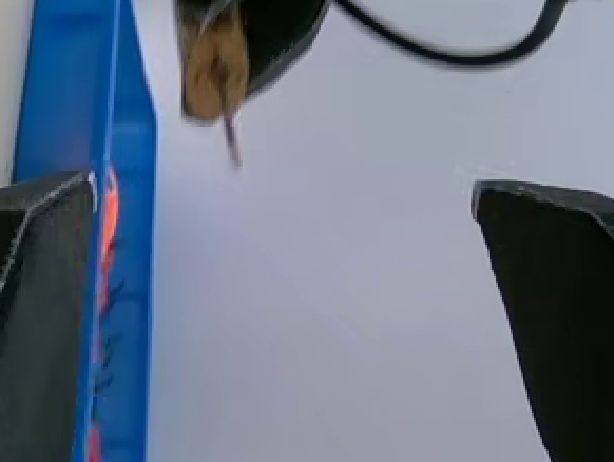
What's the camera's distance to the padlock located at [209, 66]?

12.2 centimetres

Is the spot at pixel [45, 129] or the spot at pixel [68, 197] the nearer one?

the spot at pixel [68, 197]

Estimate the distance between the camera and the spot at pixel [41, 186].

8.9 centimetres

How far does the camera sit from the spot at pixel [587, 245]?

8.2 centimetres

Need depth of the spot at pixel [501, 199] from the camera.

10.5 centimetres

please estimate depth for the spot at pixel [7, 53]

45.3 centimetres

